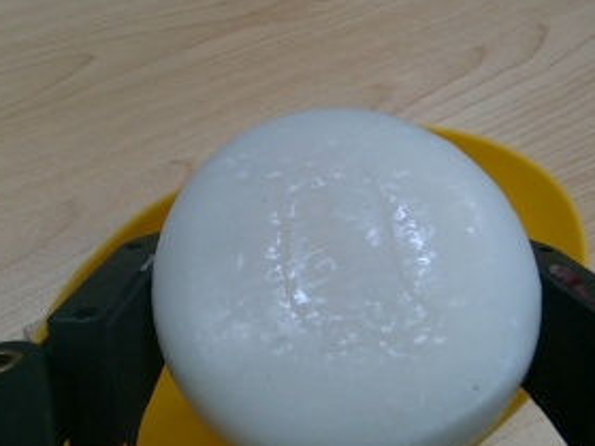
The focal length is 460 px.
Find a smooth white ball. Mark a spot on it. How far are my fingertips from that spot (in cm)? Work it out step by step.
Where the fingertips would meet: pixel (325, 268), depth: about 11.4 cm
Smooth white ball: pixel (346, 284), depth: about 6.2 cm
Forward = object depth - fingertip depth = 6.2 - 11.4 = -5.2 cm
Right of the fingertips: about -0.1 cm
Down from the fingertips: about -0.1 cm
Distance = sqrt(forward^2 + right^2 + down^2) = sqrt((-5.2)^2 + (-0.1)^2 + (-0.1)^2) = 5.2 cm
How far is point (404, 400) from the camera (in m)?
0.06
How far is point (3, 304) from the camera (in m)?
0.15
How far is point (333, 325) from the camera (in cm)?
6.1
